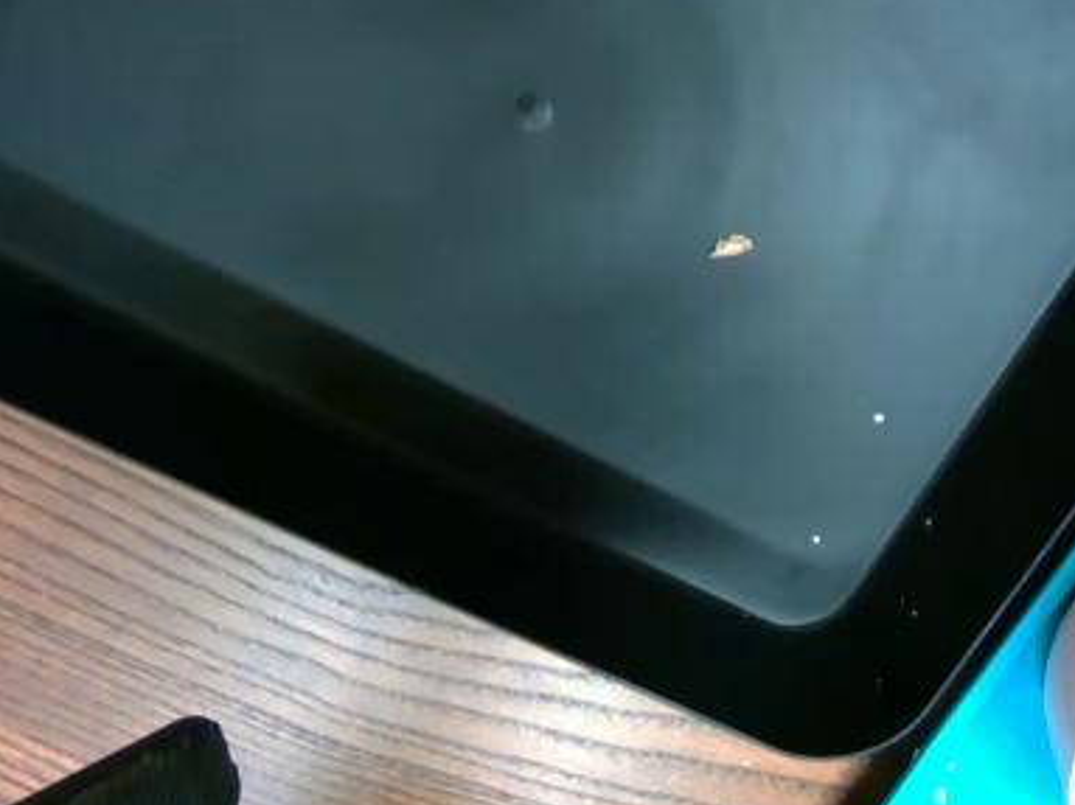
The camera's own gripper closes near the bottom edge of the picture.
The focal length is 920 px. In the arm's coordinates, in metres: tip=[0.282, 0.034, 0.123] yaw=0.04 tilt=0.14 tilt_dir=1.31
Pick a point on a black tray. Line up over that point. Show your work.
Black tray: pixel (742, 469)
Spot straight below the gripper: (647, 421)
Offset right in the image ~ 0.024 m
Offset up in the image ~ -0.013 m
Image right, in the arm's axes = (cos(yaw), sin(yaw)) = (cos(0.04), sin(0.04)) = (0.999, 0.040)
Image up, in the arm's axes = (-sin(yaw), cos(yaw)) = (-0.040, 0.999)
Move = offset right * image right + offset up * image up = 0.024 * (0.999, 0.040) + (-0.013) * (-0.040, 0.999) = (0.024, -0.012) m
New position = tip + move = (0.282, 0.034) + (0.024, -0.012) = (0.306, 0.022) m
Distance to move = sqrt(0.024**2 + (-0.012)**2) = 0.027 m
Lined up before moving (within 0.02 m)? 0.027 >= 0.02, so no
